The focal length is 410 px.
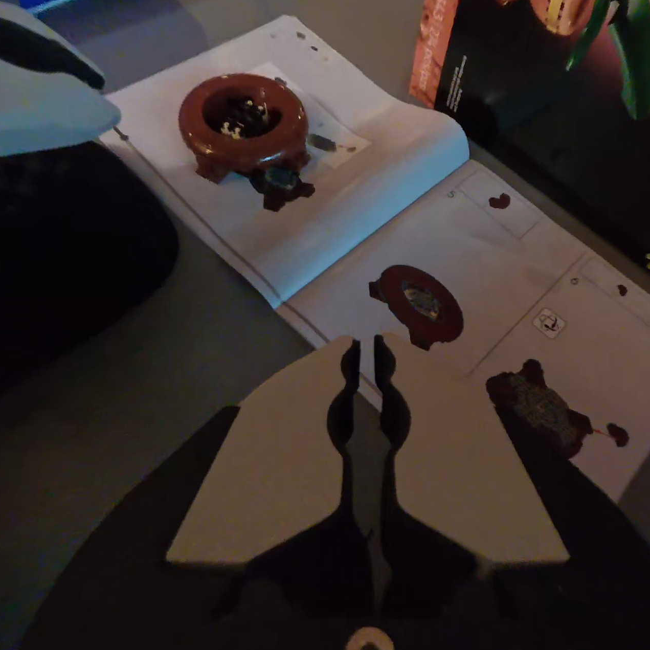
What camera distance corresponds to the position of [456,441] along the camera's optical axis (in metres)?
0.080

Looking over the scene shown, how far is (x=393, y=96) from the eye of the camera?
320 millimetres

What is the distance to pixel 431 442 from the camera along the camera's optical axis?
81 millimetres

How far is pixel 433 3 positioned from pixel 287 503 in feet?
1.008

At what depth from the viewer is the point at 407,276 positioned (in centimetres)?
24.4

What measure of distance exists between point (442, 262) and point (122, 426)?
0.194 metres

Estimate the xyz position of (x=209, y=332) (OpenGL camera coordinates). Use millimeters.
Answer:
(-59, -5, -229)

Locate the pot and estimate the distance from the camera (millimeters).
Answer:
(201,135), 270 millimeters

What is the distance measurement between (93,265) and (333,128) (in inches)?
6.99

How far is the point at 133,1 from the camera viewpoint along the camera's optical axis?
0.362 m

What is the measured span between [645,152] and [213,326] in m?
0.248

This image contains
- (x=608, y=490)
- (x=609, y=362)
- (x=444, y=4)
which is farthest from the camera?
(x=444, y=4)

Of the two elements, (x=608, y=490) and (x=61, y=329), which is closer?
(x=608, y=490)

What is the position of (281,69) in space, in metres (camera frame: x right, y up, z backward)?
(-0.028, 0.183, -0.330)

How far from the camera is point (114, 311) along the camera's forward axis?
0.748ft

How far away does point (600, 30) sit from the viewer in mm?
203

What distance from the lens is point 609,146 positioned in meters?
0.225

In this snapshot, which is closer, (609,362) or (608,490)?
(608,490)
